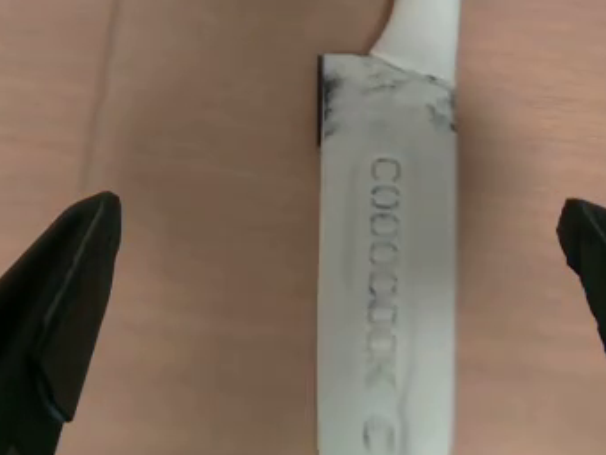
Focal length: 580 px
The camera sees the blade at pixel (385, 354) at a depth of 183 mm.
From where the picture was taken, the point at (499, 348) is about 196 mm away.
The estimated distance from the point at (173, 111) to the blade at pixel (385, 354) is 116 mm.
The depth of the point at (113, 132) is 214 mm.
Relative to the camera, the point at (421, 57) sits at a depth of 200 mm.
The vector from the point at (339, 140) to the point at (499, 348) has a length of 89 mm.
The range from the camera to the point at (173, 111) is 216 mm.
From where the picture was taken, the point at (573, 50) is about 222 mm away.
